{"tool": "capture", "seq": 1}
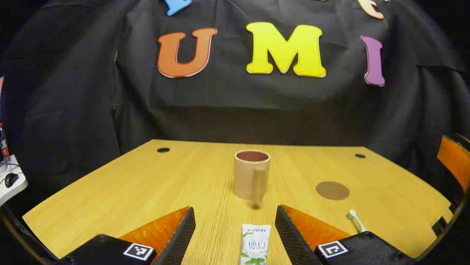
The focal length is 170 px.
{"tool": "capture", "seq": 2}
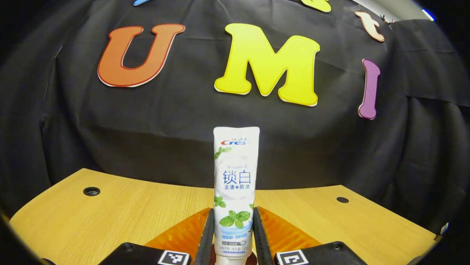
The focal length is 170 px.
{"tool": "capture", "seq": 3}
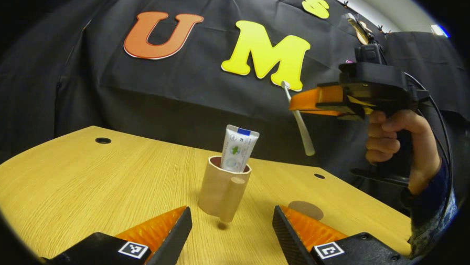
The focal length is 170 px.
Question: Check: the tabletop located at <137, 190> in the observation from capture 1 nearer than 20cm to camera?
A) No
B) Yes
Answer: A)

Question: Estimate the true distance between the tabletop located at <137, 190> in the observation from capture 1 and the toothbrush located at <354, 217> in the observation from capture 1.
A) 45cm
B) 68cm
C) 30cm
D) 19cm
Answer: A)

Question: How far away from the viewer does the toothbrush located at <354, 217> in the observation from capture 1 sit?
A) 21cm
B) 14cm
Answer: A)

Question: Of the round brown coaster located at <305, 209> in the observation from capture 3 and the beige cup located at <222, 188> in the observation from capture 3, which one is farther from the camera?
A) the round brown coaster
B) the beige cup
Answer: A)

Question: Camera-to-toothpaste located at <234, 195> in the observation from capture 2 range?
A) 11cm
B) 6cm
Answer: A)

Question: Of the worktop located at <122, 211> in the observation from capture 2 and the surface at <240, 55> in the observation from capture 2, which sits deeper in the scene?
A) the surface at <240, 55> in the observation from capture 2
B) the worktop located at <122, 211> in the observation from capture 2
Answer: A)

